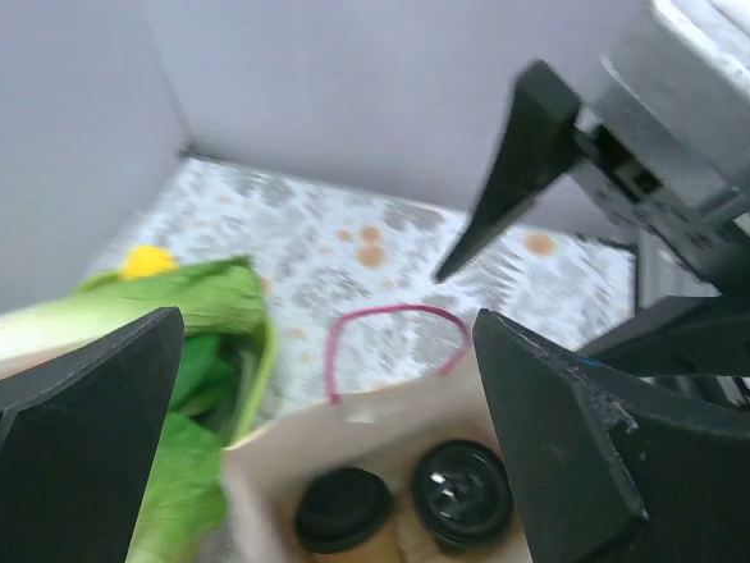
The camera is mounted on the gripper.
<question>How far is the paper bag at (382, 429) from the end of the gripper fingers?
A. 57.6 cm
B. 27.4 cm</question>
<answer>B.</answer>
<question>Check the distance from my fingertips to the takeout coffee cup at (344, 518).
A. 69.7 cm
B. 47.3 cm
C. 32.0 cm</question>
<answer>C.</answer>
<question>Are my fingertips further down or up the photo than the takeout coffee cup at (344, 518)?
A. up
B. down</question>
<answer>A.</answer>
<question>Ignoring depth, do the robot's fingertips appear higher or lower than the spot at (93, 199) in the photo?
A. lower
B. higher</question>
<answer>A.</answer>
